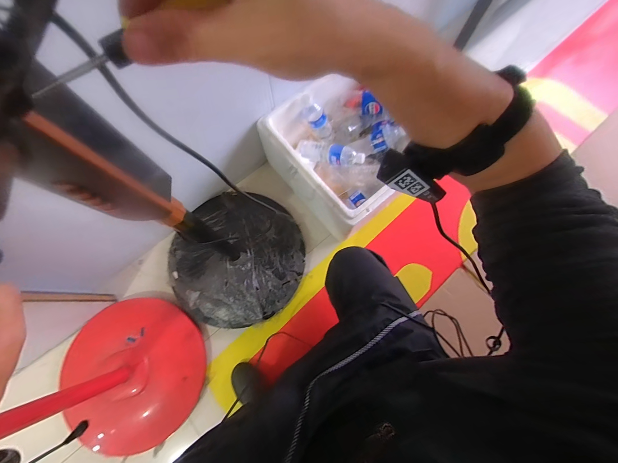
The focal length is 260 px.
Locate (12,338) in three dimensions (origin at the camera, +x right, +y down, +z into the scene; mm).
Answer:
(-201, 73, 178)

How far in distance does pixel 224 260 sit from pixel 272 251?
153 millimetres

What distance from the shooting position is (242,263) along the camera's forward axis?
2.705 feet

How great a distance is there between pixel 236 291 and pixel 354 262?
0.388 meters

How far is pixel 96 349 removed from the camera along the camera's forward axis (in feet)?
2.683

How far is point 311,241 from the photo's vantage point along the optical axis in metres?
0.898

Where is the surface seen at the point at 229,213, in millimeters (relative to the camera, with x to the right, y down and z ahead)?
(-266, -60, 875)

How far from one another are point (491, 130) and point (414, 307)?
485 mm

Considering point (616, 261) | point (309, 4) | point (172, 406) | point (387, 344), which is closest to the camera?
point (309, 4)

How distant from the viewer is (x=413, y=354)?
49.8 cm

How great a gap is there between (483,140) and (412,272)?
0.698 m

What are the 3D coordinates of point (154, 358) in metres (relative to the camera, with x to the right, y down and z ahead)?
(-0.459, 0.376, 0.779)

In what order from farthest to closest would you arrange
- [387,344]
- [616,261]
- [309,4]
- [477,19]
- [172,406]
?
[477,19]
[172,406]
[387,344]
[616,261]
[309,4]

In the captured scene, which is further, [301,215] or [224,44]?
[301,215]

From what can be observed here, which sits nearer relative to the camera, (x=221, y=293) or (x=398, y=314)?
(x=398, y=314)

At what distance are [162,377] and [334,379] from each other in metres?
0.568

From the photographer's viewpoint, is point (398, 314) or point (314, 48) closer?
point (314, 48)

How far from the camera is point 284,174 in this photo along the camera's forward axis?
0.882 m

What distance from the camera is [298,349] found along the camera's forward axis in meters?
0.807

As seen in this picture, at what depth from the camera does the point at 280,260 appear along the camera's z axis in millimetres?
844

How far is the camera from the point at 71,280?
80.4 cm

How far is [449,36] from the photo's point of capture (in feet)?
3.768

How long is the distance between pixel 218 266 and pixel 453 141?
0.760 metres
